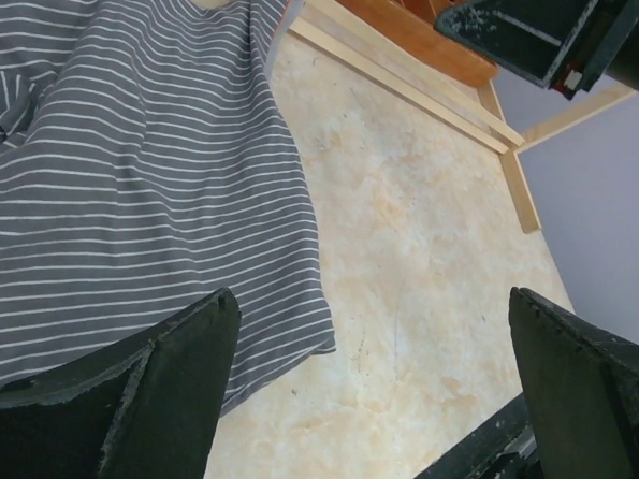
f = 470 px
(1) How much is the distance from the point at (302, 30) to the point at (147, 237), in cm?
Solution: 26.6 centimeters
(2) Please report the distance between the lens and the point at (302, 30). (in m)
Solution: 0.420 meters
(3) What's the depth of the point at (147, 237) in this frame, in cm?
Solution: 24.4 centimeters
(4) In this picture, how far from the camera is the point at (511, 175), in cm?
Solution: 66.4 centimeters
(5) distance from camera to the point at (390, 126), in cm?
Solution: 48.9 centimeters
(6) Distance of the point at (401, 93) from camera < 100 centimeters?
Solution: yes
